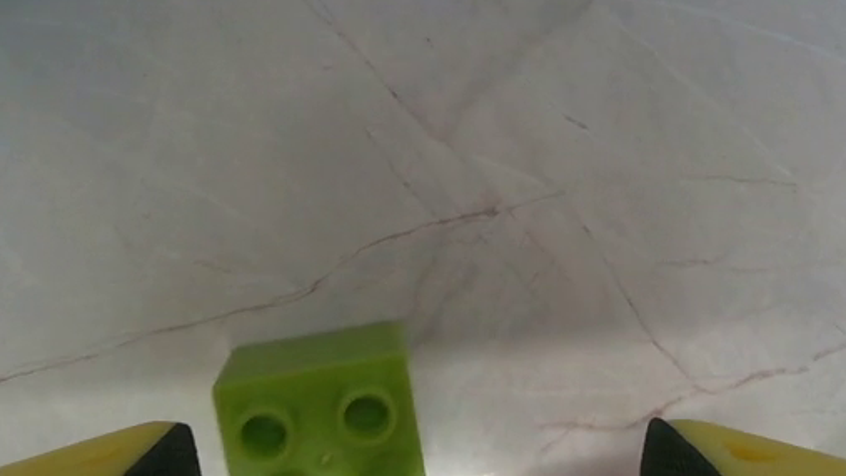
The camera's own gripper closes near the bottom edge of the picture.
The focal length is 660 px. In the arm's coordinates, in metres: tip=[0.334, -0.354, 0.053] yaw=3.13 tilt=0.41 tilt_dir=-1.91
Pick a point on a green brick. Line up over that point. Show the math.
Green brick: pixel (314, 410)
Going straight down, the gripper lands at: (407, 418)
Offset right in the picture ≈ -0.015 m
Offset up in the picture ≈ 0.002 m
Picture right, in the arm's axes = (cos(yaw), sin(yaw)) = (cos(3.13), sin(3.13)) = (-1.000, 0.012)
Picture up, in the arm's axes = (-sin(yaw), cos(yaw)) = (-0.012, -1.000)
Move = offset right × picture right + offset up × picture up = -0.015 × (-1.000, 0.012) + 0.002 × (-0.012, -1.000) = (0.015, -0.002) m
Goal = tip + move = (0.334, -0.354) + (0.015, -0.002) = (0.349, -0.356) m
Length of the move = √(0.015² + (-0.002)²) = 0.015 m
Lined up already (within 0.02 m)? 0.015 < 0.02, so yes
